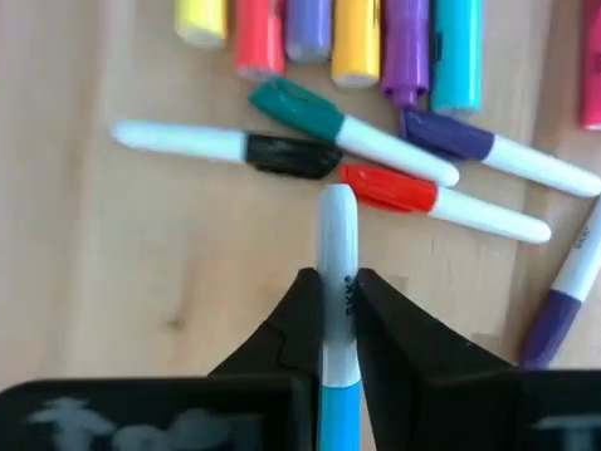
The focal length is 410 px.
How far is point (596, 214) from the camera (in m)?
0.167
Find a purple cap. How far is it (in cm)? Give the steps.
Location: (454, 141)
Edges: (400, 121), (488, 152)
Size in pixels = sqrt((488 - 400)^2 + (152 - 121)^2) = 93 px
Real size: about 3.6 cm
Distance = focal length * real size / size in pixels = 410 * 3.6 / 93 = 15.9 cm
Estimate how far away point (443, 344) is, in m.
0.066
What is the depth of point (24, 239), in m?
0.162
